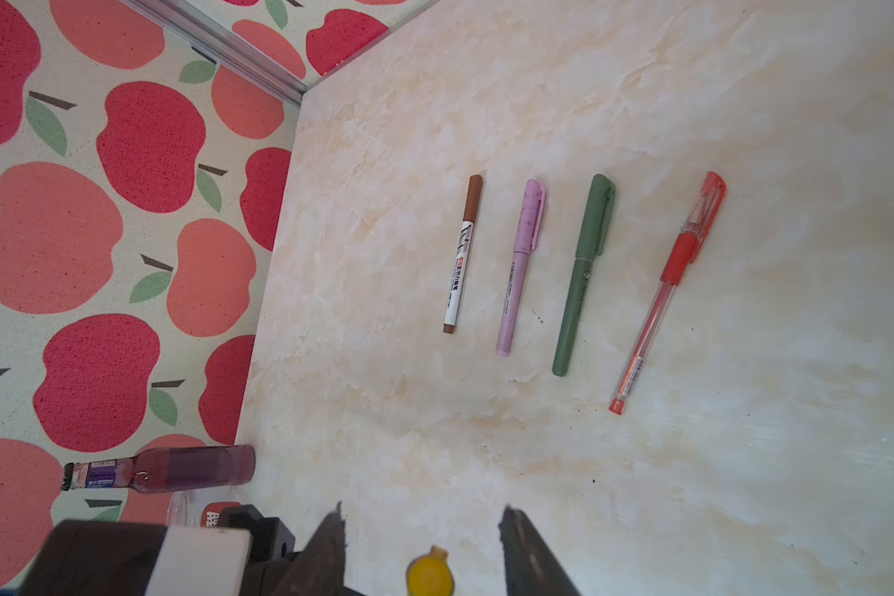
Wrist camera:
To make 'the red pen located at (669,292) is ___ the camera than the brown-capped white pen located at (462,256)' false, which would you put in the blank, closer to or farther from?
farther from
Suppose the image is rotated so its right edge becomes the top edge. Would the green pen located at (582,274) be below or above the yellow cap located at (429,587)?
above
Which of the yellow cap located at (429,587) or the lilac pen located at (521,268) sits with a smaller gap to the image's lower border?
the yellow cap
Which direction, right or left, do you sweep the red pen located at (669,292) to get it farther from the gripper, as the camera sees it?
right
Pulled directly away from the camera, would the brown-capped white pen located at (462,256) lead the way ahead of the yellow cap located at (429,587)?
yes
Viewing this photo on a small screen that starts at the top and scrolls down, which of the yellow cap located at (429,587) or the lilac pen located at (521,268) comes into view last?
the yellow cap
